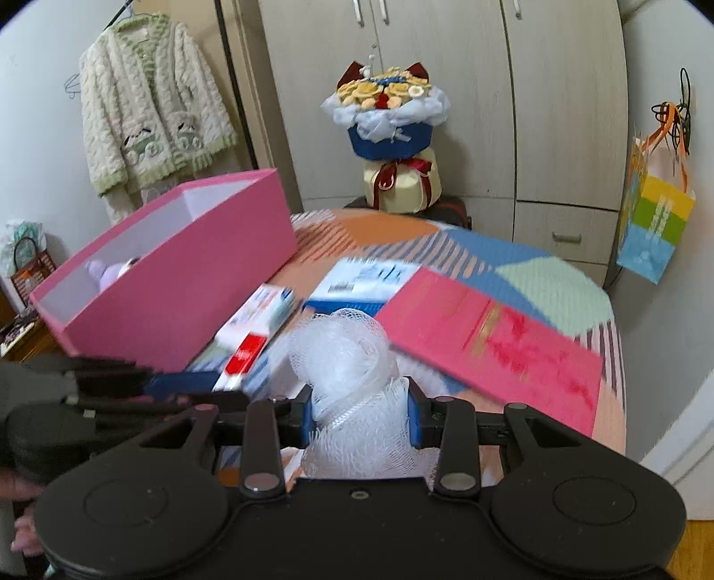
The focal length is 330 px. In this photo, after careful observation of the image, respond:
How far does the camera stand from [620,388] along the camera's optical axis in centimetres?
19.4

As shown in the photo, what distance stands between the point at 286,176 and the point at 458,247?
1.075m

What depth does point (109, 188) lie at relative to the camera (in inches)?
30.45

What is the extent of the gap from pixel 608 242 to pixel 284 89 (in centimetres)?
114.2

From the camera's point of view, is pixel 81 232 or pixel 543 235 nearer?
pixel 543 235

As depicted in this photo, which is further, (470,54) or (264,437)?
(470,54)

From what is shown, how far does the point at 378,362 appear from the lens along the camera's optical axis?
117mm

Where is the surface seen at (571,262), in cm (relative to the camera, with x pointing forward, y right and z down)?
(91.6, 69.1, -16.1)

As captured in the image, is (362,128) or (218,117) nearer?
(362,128)

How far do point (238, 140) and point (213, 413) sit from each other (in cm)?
133.6

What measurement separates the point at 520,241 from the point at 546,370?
2.839ft

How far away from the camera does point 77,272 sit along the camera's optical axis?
1.019 feet

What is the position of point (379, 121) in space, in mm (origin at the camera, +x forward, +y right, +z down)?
(607, 44, -391)

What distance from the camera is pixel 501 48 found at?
0.608 meters

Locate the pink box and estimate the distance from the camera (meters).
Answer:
(178, 285), 0.263 meters

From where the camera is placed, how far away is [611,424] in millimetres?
173

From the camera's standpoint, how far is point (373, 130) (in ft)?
2.037

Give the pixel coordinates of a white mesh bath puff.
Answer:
(343, 352)

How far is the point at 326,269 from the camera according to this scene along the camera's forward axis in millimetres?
378
